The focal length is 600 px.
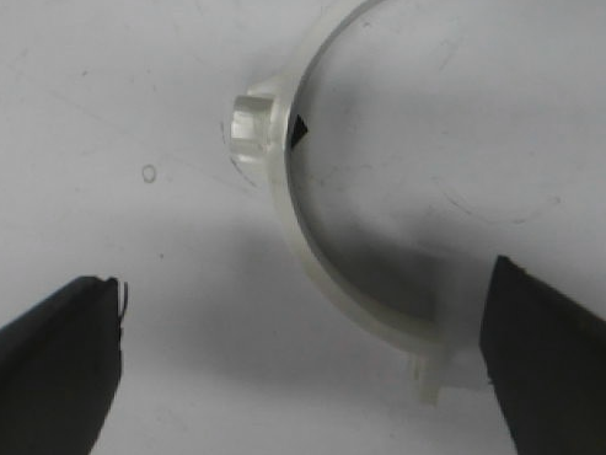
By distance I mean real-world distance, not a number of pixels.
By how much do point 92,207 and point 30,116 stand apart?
0.036 metres

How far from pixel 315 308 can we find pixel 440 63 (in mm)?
90

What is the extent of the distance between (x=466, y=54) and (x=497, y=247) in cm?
6.3

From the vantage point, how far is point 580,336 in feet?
0.285

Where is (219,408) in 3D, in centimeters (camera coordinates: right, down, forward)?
(-2.8, 6.1, 21.0)

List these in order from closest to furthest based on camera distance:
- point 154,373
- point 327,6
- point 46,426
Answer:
point 46,426 → point 327,6 → point 154,373

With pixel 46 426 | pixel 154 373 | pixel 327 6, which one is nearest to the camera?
pixel 46 426

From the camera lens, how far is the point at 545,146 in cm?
19.2

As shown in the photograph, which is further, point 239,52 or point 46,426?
point 239,52

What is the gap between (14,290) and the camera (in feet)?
0.679

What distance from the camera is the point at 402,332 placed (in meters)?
0.188

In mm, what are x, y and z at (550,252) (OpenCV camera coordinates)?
(80, 8, 198)

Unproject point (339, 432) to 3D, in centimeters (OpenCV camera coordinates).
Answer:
(1.2, 6.8, 21.0)

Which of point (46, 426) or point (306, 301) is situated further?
point (306, 301)

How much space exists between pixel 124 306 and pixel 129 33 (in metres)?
0.090

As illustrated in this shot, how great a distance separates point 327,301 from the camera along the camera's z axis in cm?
20.3

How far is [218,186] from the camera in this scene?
19.9 cm

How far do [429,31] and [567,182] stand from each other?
6.6 centimetres

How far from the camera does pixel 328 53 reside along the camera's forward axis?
19.1 centimetres

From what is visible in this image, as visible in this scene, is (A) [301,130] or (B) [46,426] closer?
(B) [46,426]

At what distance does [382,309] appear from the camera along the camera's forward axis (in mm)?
199

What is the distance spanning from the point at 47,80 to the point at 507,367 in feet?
0.538

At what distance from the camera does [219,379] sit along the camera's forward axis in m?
0.209
